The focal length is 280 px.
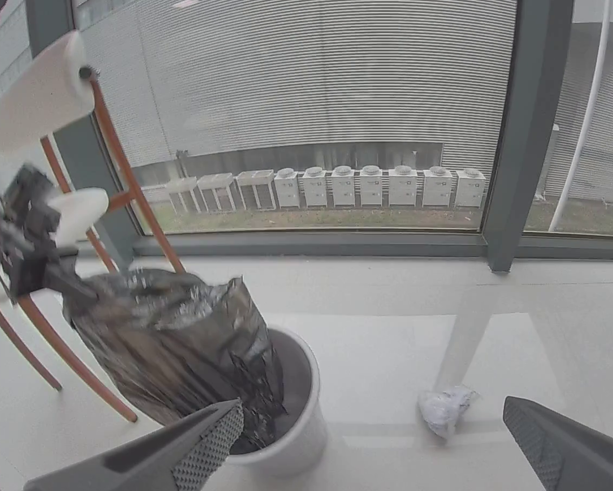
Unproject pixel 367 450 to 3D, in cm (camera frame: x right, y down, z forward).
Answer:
(10.3, 40.0, 45.7)

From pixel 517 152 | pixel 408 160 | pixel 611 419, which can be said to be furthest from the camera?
pixel 408 160

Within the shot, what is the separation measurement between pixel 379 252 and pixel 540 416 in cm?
89.2

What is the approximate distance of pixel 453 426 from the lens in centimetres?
43.1

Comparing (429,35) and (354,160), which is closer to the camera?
(429,35)

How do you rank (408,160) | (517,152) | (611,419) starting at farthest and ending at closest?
1. (408,160)
2. (517,152)
3. (611,419)

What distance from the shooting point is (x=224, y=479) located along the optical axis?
457 millimetres

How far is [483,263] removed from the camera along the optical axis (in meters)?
0.810

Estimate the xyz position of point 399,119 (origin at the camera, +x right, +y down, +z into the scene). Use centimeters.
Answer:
(25.7, -37.2, 75.6)

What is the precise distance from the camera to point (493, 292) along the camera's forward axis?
70.5 centimetres

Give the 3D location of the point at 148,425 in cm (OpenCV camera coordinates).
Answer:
(-40.3, 41.7, 57.8)

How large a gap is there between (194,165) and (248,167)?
0.698 ft

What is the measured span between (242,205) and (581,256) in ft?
4.245

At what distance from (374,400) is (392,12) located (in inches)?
37.76

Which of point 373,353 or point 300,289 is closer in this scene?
point 373,353

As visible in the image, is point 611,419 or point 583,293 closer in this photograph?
point 611,419

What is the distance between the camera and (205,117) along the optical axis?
0.888 meters

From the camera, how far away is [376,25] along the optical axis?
0.628 meters

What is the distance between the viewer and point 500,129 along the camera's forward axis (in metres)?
0.677

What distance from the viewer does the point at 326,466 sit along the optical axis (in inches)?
17.73

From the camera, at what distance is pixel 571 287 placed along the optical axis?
64.0 cm

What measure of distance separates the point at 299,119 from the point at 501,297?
81.0cm

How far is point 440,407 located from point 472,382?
135 millimetres
